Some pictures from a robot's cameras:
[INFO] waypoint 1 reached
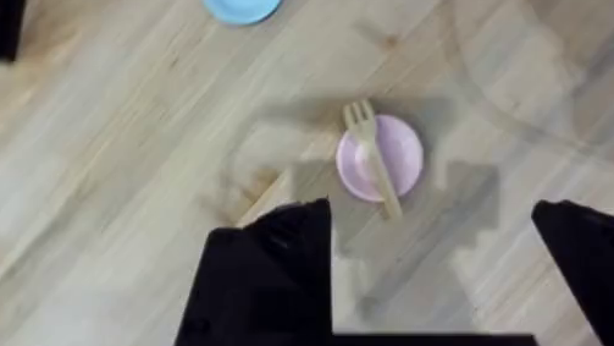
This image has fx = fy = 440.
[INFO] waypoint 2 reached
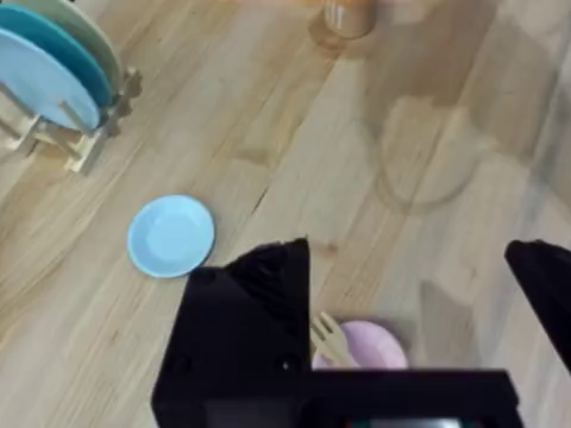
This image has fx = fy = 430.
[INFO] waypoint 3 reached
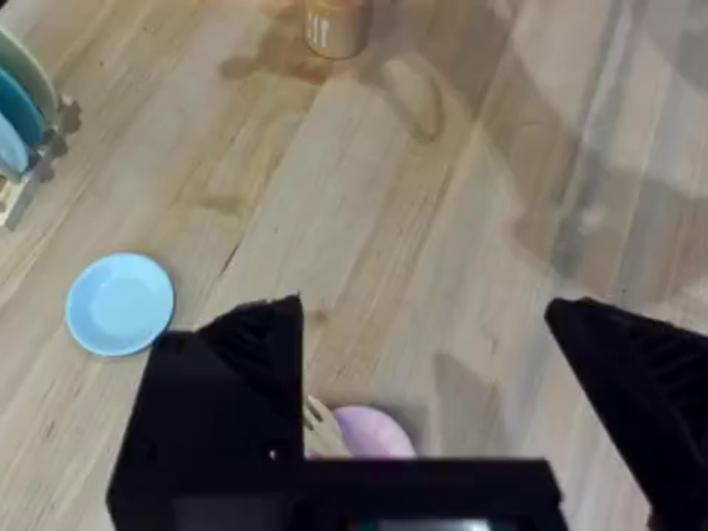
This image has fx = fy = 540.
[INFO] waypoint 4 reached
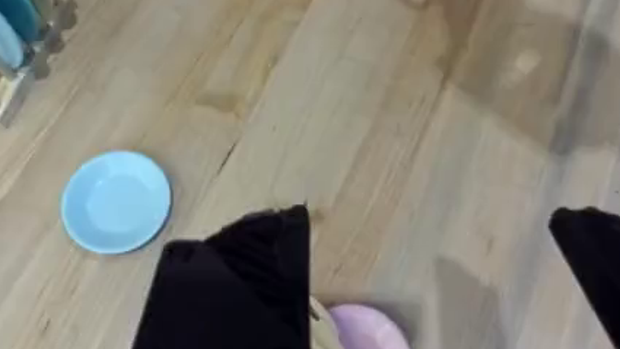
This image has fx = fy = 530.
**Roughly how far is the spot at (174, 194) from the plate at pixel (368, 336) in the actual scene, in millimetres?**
178

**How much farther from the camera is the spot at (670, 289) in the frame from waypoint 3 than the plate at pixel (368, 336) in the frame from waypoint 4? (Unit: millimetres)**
73

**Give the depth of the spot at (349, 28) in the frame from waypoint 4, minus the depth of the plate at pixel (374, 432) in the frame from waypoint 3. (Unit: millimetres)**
89

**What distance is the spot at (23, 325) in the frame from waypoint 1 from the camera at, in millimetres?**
455

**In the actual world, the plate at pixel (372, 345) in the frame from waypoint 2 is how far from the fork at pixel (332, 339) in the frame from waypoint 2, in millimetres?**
36

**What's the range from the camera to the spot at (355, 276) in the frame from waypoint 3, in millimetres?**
420

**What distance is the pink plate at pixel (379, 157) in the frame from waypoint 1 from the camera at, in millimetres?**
412

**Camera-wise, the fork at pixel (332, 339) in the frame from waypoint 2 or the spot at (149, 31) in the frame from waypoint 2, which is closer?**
fork at pixel (332, 339) in the frame from waypoint 2

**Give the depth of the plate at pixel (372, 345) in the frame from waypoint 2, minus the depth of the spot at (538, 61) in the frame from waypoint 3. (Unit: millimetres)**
-147

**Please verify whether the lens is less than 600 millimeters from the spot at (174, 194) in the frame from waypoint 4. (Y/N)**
Y

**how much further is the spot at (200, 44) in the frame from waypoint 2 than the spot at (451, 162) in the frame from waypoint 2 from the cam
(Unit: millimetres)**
68

